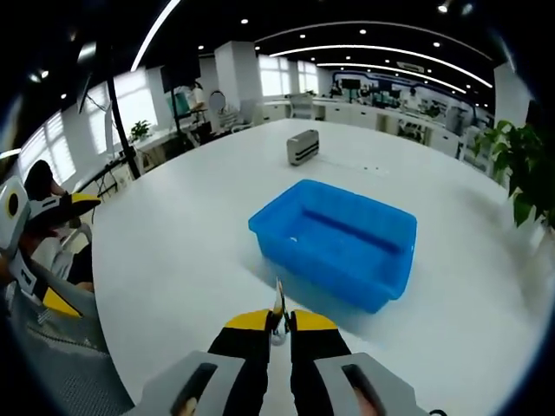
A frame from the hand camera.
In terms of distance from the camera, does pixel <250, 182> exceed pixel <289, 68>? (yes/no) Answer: no
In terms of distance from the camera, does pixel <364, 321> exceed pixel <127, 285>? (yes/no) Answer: no
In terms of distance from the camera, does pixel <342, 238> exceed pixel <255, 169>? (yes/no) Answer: no
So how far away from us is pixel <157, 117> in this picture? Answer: about 3.002 m
